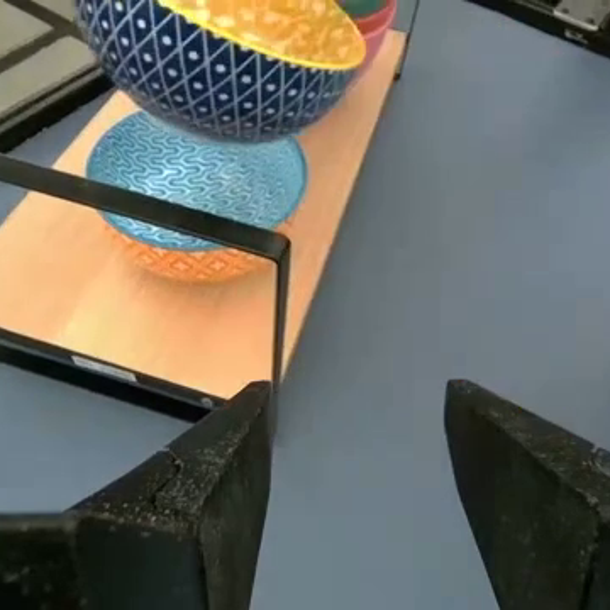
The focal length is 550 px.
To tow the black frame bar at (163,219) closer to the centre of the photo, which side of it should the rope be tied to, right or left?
right

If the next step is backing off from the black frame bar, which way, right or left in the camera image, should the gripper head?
right

